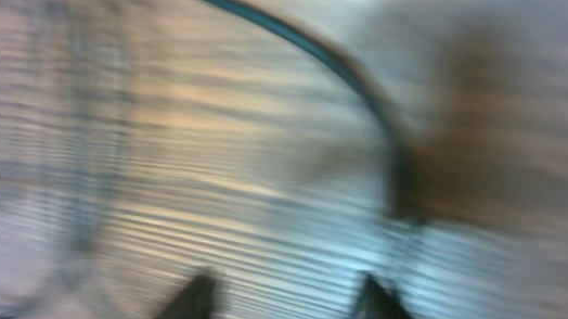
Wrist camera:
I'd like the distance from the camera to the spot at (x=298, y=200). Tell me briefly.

In this image, the depth of the spot at (x=298, y=200) is roughly 118 millimetres.

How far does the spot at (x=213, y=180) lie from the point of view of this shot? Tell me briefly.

The camera is separated from the spot at (x=213, y=180) by 128 millimetres.

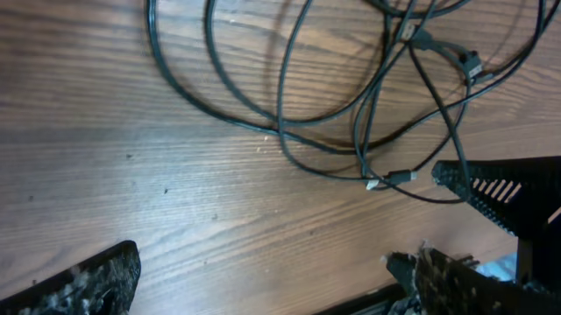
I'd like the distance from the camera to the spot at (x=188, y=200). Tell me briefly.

In this image, the depth of the spot at (x=188, y=200) is roughly 222 millimetres.

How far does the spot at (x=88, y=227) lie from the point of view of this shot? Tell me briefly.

The camera is separated from the spot at (x=88, y=227) by 198 millimetres.

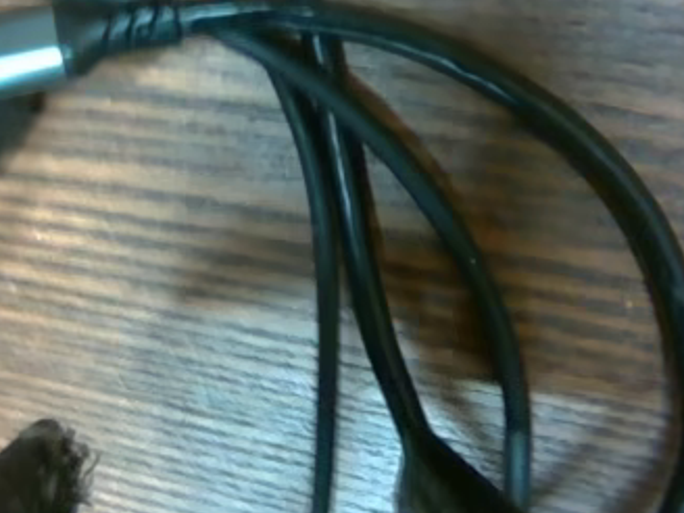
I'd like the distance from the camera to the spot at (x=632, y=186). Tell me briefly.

In this image, the depth of the spot at (x=632, y=186) is roughly 98 millimetres.

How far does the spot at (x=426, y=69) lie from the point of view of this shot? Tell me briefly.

The camera is separated from the spot at (x=426, y=69) by 98 millimetres.

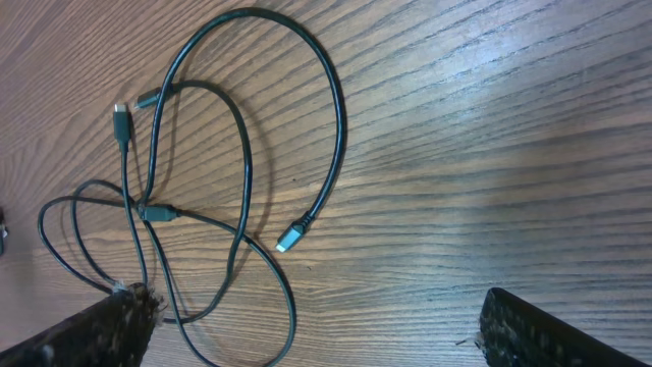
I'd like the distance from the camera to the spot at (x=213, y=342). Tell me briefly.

In this image, the depth of the spot at (x=213, y=342) is roughly 308 millimetres.

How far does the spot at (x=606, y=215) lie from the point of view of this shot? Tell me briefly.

The camera is separated from the spot at (x=606, y=215) by 144 millimetres.

